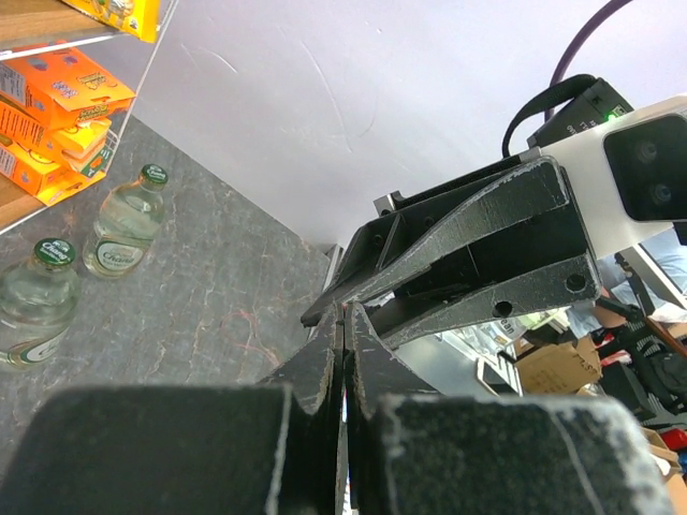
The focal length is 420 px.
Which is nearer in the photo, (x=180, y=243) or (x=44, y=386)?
(x=44, y=386)

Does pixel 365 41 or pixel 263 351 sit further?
pixel 365 41

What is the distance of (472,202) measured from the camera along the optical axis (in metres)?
0.177

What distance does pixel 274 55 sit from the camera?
68.3cm

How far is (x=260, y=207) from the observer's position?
33.37 inches

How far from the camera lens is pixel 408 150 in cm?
75.1

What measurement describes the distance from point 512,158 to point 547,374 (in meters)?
2.817

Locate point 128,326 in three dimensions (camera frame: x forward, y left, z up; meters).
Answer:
(0.502, 0.267, -0.082)

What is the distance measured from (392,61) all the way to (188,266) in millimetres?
449

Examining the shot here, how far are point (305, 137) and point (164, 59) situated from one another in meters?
0.268

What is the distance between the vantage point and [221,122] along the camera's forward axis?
0.762 m

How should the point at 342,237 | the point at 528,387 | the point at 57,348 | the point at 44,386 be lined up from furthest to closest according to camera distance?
the point at 528,387 → the point at 342,237 → the point at 57,348 → the point at 44,386

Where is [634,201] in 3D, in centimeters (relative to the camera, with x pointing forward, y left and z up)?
(18.2, -12.4, 2.5)

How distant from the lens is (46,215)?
51.7 cm

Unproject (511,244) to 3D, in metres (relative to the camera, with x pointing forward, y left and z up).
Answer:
(0.190, -0.073, 0.007)

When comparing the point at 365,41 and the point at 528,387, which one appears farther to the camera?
the point at 528,387

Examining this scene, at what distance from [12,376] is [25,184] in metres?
0.234

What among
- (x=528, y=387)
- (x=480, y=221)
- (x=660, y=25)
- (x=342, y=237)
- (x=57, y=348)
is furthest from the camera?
(x=528, y=387)

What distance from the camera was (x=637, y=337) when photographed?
11.241 feet

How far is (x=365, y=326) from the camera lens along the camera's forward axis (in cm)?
12.0

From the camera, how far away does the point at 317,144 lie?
0.764 meters

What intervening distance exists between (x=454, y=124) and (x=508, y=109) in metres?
0.088

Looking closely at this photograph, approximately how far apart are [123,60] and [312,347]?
80.9 cm
